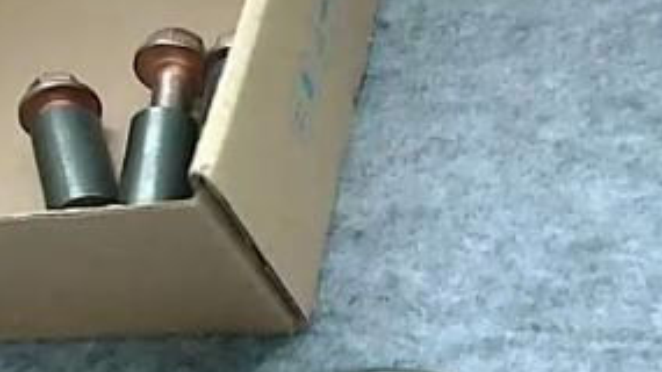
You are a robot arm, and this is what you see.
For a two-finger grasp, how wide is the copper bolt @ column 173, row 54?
1.8cm

